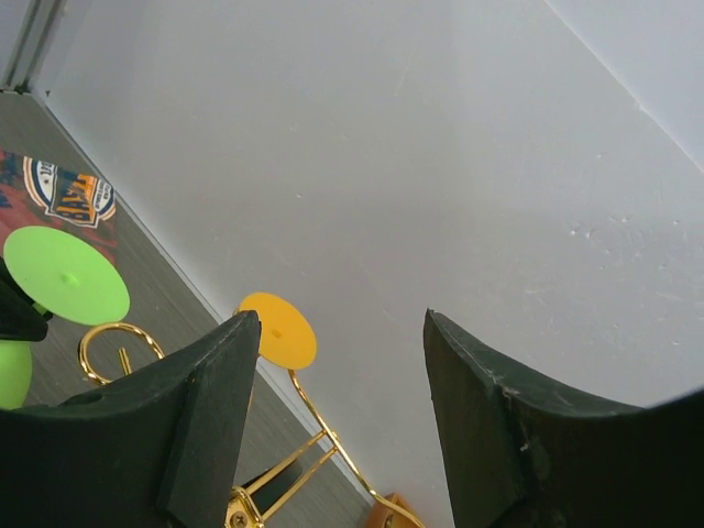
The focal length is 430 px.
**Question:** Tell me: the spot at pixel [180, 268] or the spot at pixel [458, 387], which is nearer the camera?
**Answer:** spot at pixel [458, 387]

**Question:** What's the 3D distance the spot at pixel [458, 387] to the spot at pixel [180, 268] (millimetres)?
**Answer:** 656

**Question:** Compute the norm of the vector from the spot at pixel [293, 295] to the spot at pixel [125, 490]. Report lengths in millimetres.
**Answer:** 570

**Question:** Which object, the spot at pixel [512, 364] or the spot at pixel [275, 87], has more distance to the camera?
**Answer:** spot at pixel [275, 87]

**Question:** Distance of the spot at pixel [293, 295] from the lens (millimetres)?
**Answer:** 632

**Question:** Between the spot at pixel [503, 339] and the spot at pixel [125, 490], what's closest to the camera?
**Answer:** spot at pixel [125, 490]

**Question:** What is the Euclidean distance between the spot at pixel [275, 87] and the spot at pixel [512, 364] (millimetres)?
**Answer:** 548

